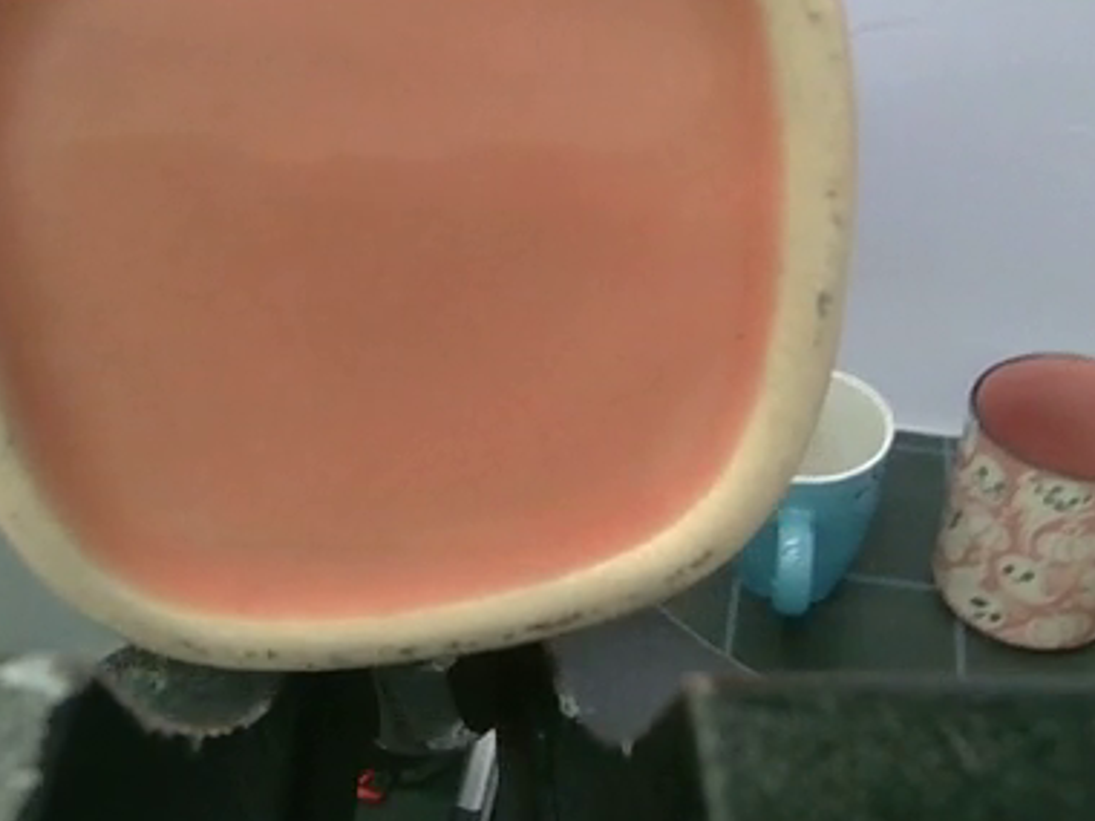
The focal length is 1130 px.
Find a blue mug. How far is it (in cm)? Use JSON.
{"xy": [805, 548], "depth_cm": 51.5}
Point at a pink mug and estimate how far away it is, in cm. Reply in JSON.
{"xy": [1073, 447], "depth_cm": 50.2}
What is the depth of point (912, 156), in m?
0.612
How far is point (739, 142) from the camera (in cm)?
6.2
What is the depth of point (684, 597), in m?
0.583
